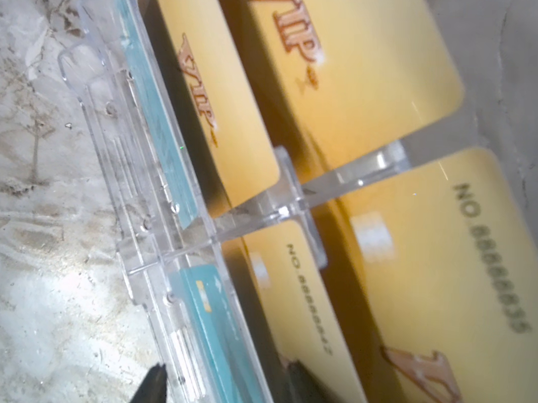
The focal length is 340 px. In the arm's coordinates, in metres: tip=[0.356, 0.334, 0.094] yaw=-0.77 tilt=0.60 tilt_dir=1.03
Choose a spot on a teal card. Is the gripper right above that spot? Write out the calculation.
Teal card: pixel (220, 340)
Where the gripper would land: (230, 362)
Gap right in the picture ~ -0.005 m
Gap up in the picture ~ 0.005 m
Picture right, in the arm's axes = (cos(yaw), sin(yaw)) = (cos(-0.77), sin(-0.77)) = (0.718, -0.696)
Picture up, in the arm's axes = (-sin(yaw), cos(yaw)) = (0.696, 0.718)
Move = gap right * picture right + gap up * picture up = -0.005 * (0.718, -0.696) + 0.005 * (0.696, 0.718) = (0.000, 0.007) m
Target = tip + move = (0.356, 0.334) + (0.000, 0.007) = (0.356, 0.341) m
Distance to move = sqrt(0.000**2 + 0.007**2) = 0.007 m
Lined up (within 0.02 m)? 0.007 < 0.02, so yes
